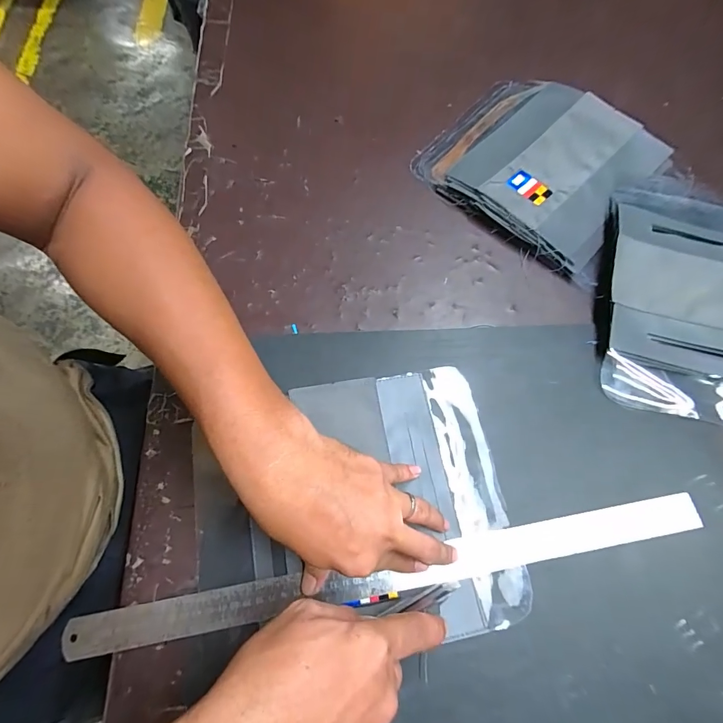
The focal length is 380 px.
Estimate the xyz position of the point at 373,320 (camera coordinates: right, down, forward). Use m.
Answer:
(0.012, -0.043, 0.402)

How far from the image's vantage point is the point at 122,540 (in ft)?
1.331

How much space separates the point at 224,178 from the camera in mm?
466

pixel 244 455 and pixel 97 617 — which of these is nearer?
pixel 244 455

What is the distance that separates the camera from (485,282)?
41.9 centimetres

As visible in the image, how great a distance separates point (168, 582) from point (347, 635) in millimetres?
185

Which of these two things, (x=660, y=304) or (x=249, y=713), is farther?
(x=660, y=304)

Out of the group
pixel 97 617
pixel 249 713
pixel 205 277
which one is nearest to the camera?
pixel 249 713

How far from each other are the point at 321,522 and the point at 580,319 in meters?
0.337

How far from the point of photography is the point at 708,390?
371mm

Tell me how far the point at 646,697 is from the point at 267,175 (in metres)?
0.612

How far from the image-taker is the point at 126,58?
5.900 ft

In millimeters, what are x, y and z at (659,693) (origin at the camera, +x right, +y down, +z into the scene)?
(226, 252, 292)

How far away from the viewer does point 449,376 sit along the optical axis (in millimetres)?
380

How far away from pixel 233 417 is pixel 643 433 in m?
0.370

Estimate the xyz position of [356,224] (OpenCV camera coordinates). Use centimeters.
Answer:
(-0.6, -16.1, 45.2)

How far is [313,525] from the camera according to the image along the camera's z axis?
239 mm

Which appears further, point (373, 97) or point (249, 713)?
point (373, 97)

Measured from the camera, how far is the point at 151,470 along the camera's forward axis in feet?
1.136

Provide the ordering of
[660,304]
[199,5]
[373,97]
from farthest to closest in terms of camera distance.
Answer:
[373,97]
[199,5]
[660,304]

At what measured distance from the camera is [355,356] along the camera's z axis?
38.1 centimetres

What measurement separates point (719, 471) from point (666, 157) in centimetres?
36.8

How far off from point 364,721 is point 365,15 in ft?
4.000
